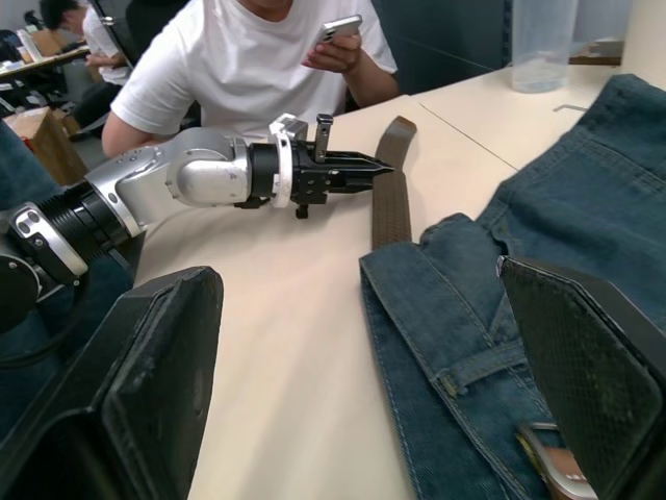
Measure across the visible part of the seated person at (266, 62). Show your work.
Real size ≈ 50.1 cm
Edges: (127, 82), (388, 45)
Apparent size = √((388 − 127)² + (82 − 45)²) = 264 px
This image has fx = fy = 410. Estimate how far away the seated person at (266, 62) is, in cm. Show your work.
Distance = focal length × real size / apparent size = 410 × 50.1 / 264 = 77.8 cm
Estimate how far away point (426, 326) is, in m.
0.261
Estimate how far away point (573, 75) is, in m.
0.576
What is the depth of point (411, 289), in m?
0.286
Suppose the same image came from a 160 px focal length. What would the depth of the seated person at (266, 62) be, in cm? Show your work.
Distance = focal length × real size / apparent size = 160 × 50.1 / 264 = 30.4 cm
